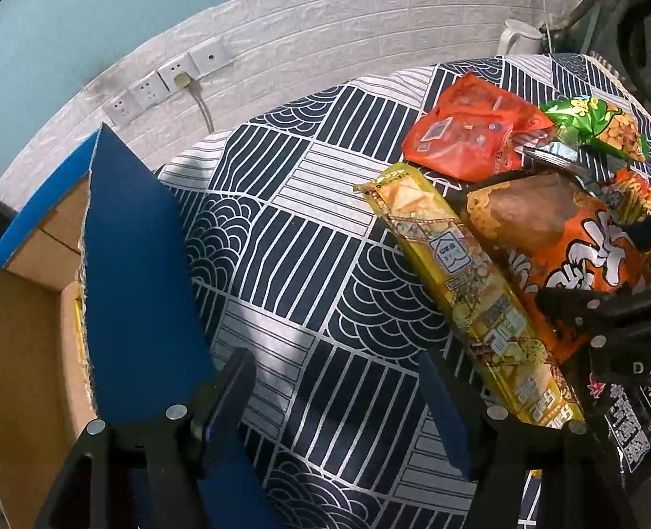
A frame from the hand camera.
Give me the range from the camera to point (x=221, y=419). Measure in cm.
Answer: Depth: 7.5 cm.
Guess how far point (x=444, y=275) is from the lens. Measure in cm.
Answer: That's 15.7 cm.
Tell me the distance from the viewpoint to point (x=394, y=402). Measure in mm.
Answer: Somewhere near 152 mm.
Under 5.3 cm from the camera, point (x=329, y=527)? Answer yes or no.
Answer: No.
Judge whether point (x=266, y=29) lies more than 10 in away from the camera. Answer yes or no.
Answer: Yes.
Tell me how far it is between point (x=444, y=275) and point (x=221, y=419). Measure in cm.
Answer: That's roughly 13.3 cm.
